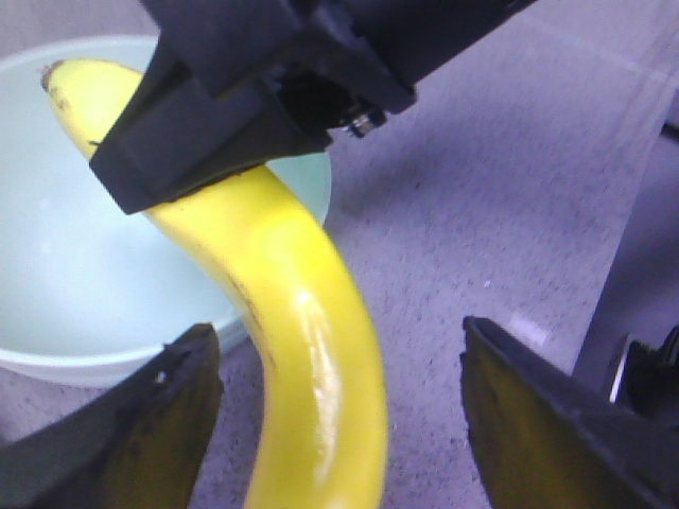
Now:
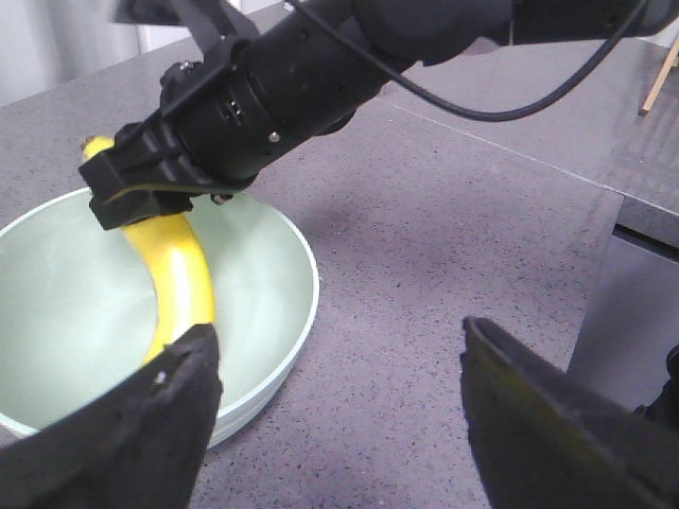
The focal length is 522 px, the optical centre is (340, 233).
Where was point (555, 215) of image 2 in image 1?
[598, 110]
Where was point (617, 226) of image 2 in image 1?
[665, 127]
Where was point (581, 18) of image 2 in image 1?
moved
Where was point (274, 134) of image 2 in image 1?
moved
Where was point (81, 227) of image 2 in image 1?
[43, 105]
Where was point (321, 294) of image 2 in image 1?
[330, 194]
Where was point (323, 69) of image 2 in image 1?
moved
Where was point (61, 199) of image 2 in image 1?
[14, 69]
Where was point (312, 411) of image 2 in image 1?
hidden
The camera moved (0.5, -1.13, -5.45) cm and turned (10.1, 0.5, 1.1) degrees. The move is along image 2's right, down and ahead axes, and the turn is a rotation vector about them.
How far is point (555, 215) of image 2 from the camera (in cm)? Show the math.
Same point in image 1: (598, 110)
Lens distortion: small
Corrected for the turn = (598, 110) rotated by (-10.1, -0.5, -1.1) degrees = (584, 200)
Shift in x = 584 - 555 = 29 px
Pixels from centre = 584 - 340 = 244 px
Depth = (focal length * move right - pixels from centre * move ahead) / shift = (522 * 0.5 - 244 * (-5.45)) / 29 = (261 - (-1329.8)) / 29 = 1590.8 / 29 = 54.9 cm
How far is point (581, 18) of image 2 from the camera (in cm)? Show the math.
Same point in image 1: it moved, so can't triangulate
Estimated depth: about 20.8 cm
